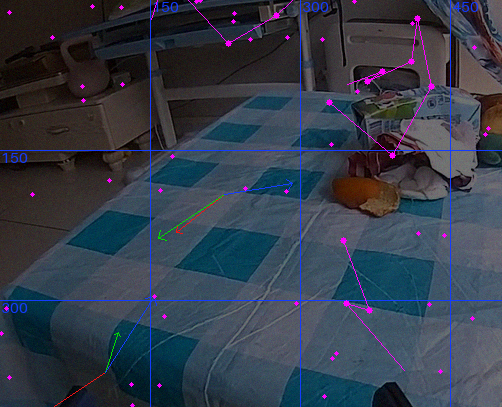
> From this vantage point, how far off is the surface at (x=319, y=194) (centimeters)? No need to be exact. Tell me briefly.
36 cm, roughly.
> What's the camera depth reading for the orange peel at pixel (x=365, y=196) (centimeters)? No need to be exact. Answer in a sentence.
Its depth is about 32 cm.
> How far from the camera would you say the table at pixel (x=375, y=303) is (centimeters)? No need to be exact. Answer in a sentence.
The depth is 23 cm.
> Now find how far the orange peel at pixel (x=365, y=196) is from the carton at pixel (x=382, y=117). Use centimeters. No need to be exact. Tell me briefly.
Somewhere around 10 cm.
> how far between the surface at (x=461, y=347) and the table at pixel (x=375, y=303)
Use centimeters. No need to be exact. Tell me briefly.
Around 6 cm, point to point.
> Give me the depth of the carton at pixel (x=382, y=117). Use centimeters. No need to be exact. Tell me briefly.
Roughly 38 cm.
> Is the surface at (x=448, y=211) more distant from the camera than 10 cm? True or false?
true
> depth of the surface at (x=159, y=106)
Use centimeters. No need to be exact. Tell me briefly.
162 cm from the camera.
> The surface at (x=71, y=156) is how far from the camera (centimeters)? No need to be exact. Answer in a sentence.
I'd estimate 175 cm.
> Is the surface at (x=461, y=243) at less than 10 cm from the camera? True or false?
false
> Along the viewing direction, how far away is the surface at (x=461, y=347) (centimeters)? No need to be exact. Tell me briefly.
19 cm, roughly.
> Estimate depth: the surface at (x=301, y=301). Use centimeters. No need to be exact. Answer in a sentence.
That's 24 cm.
